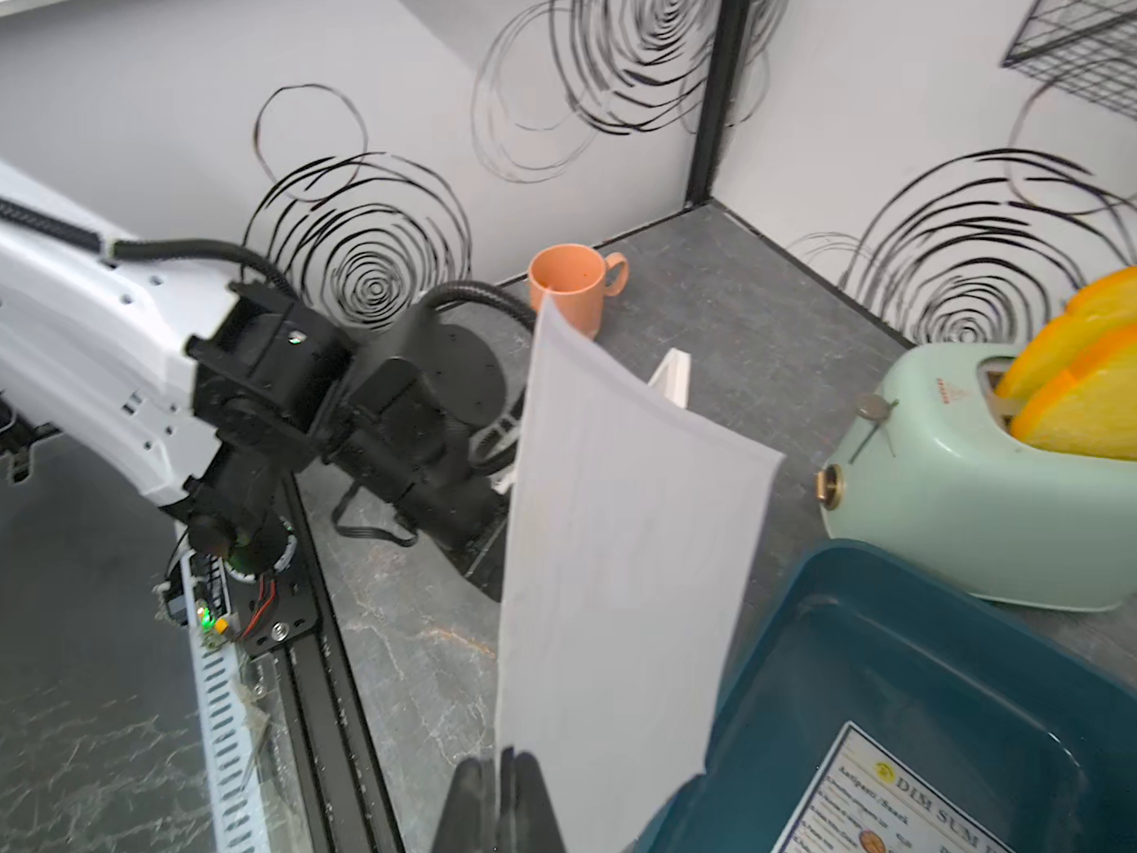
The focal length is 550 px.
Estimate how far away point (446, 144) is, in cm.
68.0
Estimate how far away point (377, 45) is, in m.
0.579
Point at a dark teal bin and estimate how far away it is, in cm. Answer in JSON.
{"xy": [1023, 732], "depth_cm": 41.4}
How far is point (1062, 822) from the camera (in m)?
0.383
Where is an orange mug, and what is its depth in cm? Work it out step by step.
Pixel: (566, 273)
Edge pixels: (533, 258), (605, 295)
Apparent span = √((605 - 533)² + (295 - 258)²) = 81 px
Actual span ≈ 9.7 cm
Distance from the camera = focal length × actual span / apparent span = 550 × 9.7 / 81 = 65.9 cm
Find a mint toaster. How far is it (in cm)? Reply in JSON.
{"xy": [1045, 528], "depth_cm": 38.6}
